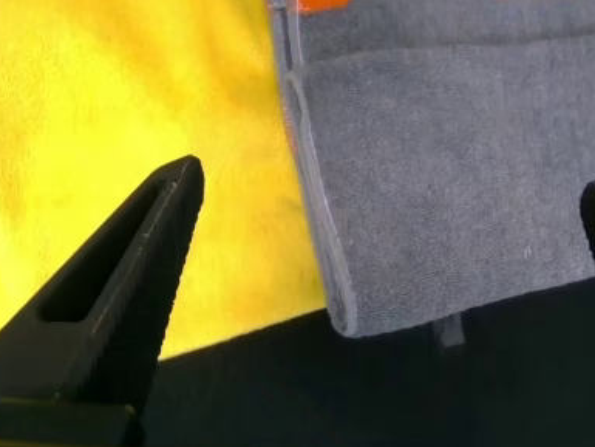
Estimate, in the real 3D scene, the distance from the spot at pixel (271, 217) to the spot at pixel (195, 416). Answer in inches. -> 4.4 inches
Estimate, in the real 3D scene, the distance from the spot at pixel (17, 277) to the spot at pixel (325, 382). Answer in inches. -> 6.4 inches
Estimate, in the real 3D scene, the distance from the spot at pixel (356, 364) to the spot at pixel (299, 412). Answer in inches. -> 1.6 inches
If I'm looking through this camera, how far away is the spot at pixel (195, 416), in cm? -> 26.2 centimeters
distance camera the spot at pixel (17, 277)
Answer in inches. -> 9.8 inches
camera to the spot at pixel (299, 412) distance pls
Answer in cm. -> 27.1 centimeters
